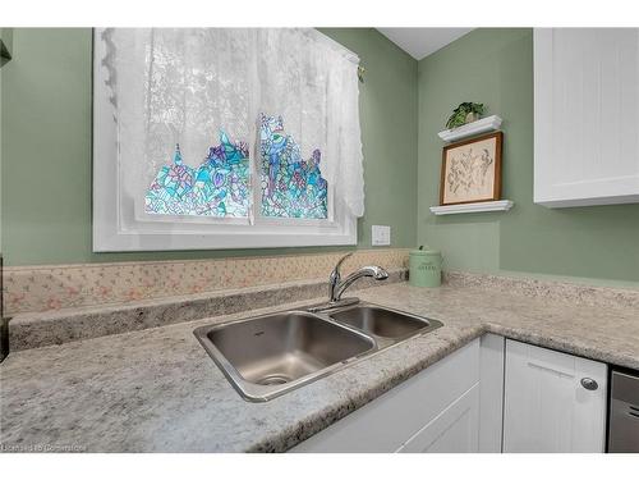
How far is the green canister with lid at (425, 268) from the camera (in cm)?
156.7
